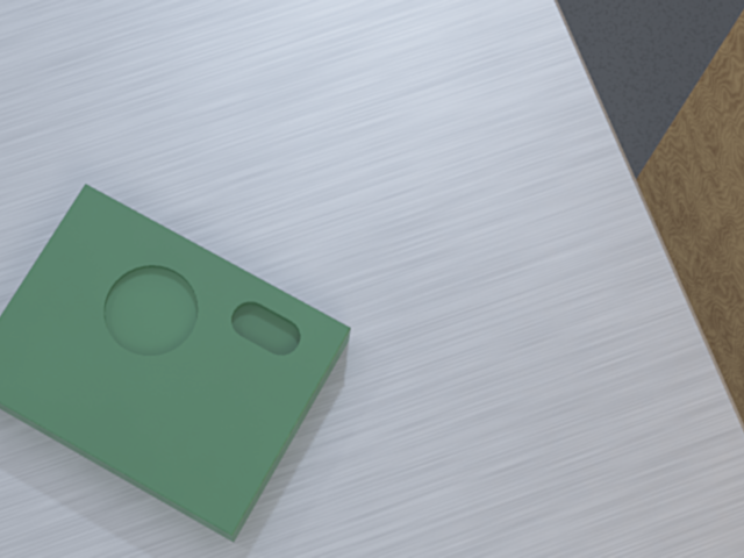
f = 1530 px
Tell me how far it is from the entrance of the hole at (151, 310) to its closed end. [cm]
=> 0.3
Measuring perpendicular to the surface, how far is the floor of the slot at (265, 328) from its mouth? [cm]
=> 0.5
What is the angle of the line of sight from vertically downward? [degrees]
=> 17
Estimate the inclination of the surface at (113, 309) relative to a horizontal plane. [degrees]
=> 0
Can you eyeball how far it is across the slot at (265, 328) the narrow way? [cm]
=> 1.5
